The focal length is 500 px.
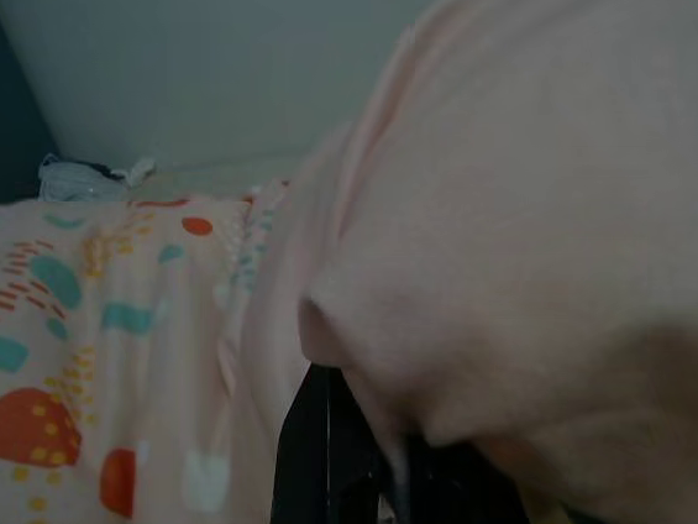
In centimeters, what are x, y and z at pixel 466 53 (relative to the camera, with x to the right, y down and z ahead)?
(2.4, -4.2, 10.1)

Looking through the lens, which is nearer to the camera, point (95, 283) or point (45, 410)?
point (45, 410)

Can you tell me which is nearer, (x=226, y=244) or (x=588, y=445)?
(x=588, y=445)

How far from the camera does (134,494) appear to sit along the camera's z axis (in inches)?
6.49

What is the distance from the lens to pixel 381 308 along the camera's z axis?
2.47 inches

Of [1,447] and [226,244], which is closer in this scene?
[1,447]

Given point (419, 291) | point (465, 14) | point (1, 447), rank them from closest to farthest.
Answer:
1. point (419, 291)
2. point (465, 14)
3. point (1, 447)

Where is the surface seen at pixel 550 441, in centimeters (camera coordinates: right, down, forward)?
(2.5, 2.2, 6.3)

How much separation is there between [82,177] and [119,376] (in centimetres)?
90.8

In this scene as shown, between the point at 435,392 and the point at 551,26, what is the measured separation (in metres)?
0.07

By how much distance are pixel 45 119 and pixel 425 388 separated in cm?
118.1

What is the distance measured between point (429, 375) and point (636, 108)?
1.76 inches

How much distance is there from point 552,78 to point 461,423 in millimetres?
52

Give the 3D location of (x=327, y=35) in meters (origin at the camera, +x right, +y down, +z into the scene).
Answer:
(-0.036, -0.396, 0.869)

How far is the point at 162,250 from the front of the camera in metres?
0.27

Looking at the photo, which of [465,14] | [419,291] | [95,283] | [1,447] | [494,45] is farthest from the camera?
[95,283]

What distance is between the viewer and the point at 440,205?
65mm

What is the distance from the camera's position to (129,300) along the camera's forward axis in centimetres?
24.6

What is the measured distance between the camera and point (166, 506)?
0.16 metres

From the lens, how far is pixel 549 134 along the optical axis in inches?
2.67

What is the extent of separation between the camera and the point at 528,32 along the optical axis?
89 millimetres

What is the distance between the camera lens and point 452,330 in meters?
0.06

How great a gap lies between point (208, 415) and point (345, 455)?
12.9 centimetres
